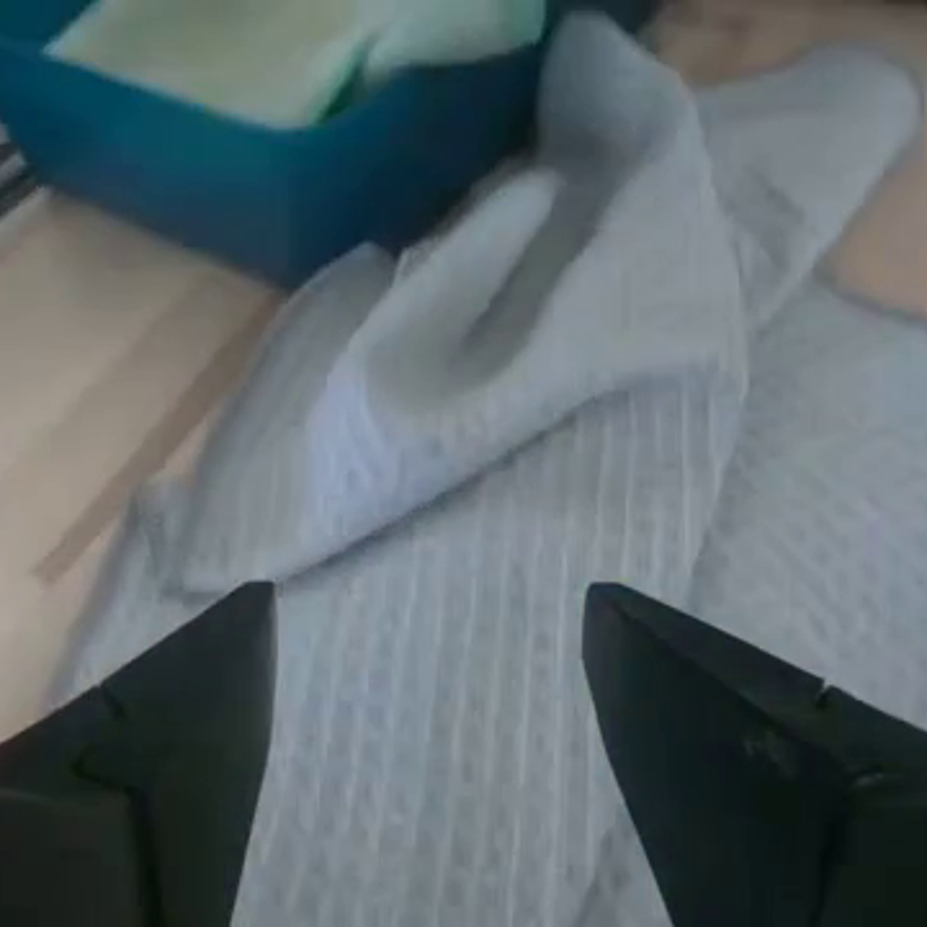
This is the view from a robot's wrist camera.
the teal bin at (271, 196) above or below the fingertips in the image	above
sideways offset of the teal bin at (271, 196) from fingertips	left by 3 centimeters
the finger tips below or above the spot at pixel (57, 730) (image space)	above
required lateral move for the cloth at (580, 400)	right
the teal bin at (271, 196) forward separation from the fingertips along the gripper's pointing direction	16 centimeters
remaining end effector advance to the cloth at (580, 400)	10 centimeters
